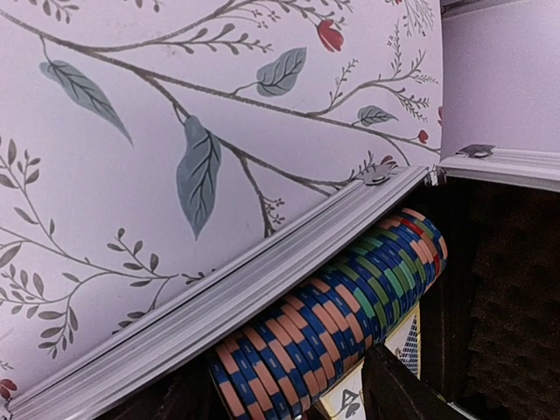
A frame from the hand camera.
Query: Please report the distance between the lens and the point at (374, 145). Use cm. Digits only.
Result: 14.2
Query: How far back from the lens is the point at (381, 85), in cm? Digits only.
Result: 14.1
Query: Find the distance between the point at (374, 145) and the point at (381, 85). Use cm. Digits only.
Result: 3.3
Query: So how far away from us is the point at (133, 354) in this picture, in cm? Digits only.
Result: 6.8
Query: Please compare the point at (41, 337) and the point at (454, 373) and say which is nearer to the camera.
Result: point at (41, 337)
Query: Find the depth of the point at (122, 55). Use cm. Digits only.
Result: 7.9
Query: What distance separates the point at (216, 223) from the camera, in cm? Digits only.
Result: 10.4
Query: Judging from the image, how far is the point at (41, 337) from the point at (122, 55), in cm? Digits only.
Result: 9.8
